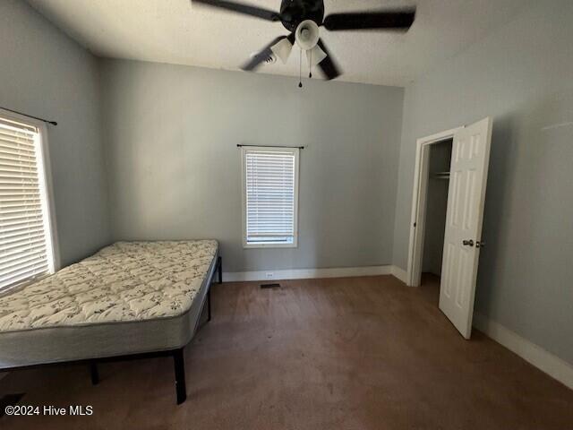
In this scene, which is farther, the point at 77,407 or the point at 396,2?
the point at 396,2

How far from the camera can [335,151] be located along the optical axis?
311 cm

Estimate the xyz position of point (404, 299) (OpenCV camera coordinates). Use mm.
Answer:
(1442, 1036, 2676)

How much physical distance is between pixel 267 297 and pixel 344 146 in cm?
230

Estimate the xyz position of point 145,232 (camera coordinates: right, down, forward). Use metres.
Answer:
(-1.85, 0.23, 2.87)

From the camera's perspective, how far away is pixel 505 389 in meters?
1.50

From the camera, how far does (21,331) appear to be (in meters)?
1.16

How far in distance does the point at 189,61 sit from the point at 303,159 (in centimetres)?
181

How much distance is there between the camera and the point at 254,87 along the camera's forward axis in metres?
2.85

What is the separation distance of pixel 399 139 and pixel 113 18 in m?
3.51

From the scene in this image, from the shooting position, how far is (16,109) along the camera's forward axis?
1653 mm

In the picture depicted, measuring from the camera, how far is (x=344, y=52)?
233 cm

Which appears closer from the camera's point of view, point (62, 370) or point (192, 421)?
point (192, 421)

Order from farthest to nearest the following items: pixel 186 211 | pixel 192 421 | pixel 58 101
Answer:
pixel 186 211 > pixel 58 101 > pixel 192 421

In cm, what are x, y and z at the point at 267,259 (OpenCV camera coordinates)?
(-28, 64, 315)

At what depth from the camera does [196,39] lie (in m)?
2.19

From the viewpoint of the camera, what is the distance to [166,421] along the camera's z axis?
1.28 meters

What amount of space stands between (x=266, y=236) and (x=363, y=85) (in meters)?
2.51

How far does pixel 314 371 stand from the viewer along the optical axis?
5.35ft

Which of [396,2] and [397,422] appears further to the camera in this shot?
[396,2]

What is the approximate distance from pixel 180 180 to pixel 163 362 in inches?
79.0

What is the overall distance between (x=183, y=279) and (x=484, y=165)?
8.63ft

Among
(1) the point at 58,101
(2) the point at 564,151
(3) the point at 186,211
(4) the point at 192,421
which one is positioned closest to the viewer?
(4) the point at 192,421
